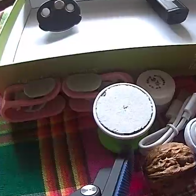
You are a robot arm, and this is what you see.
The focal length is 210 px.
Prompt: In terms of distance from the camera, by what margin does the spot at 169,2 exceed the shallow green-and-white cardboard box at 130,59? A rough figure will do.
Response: From the camera, the spot at 169,2 is more distant than the shallow green-and-white cardboard box at 130,59 by 57 millimeters.

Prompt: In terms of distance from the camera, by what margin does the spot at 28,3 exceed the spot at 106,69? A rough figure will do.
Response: From the camera, the spot at 28,3 is more distant than the spot at 106,69 by 88 millimeters.

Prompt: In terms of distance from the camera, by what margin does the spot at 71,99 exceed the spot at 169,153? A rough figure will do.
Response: From the camera, the spot at 71,99 is more distant than the spot at 169,153 by 45 millimeters.

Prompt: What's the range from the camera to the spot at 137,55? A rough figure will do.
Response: The camera depth at the spot at 137,55 is 138 millimeters.

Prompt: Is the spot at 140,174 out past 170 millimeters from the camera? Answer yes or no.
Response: no

